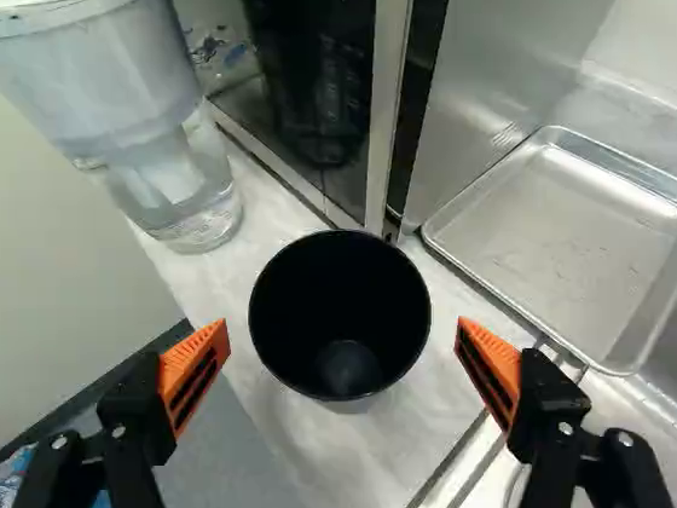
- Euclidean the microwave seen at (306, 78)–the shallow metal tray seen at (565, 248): 34.5 cm
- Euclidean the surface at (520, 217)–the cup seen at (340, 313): 28.5 cm
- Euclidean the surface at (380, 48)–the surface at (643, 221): 42.7 cm
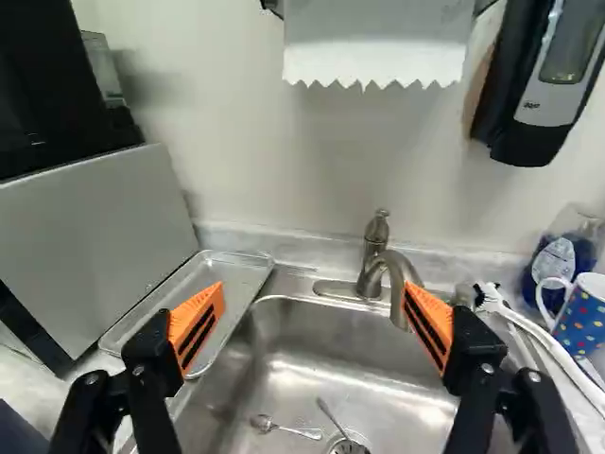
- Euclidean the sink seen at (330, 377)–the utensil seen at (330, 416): 7.8 cm
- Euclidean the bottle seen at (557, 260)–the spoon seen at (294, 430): 63.0 cm
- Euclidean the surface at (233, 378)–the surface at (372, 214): 48.2 cm
